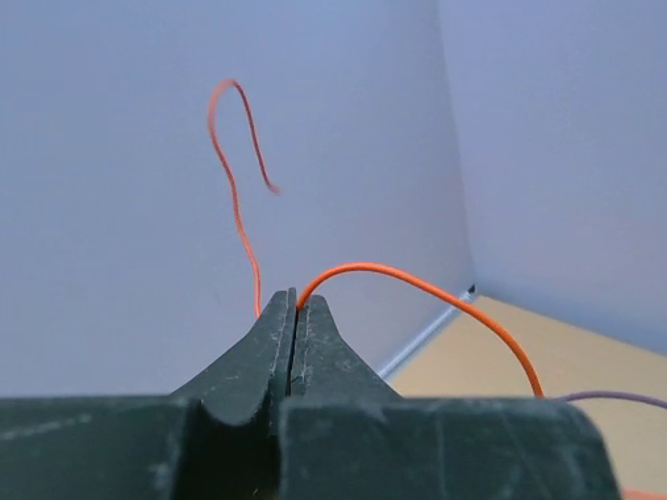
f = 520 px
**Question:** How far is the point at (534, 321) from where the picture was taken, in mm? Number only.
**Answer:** 971

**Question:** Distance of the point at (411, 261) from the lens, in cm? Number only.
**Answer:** 94.5

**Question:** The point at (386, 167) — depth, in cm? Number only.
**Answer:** 83.4

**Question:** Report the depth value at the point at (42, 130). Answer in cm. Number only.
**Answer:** 49.2

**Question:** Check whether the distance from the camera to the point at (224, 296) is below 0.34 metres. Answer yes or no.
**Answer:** No

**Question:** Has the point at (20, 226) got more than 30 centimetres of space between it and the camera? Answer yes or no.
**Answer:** Yes

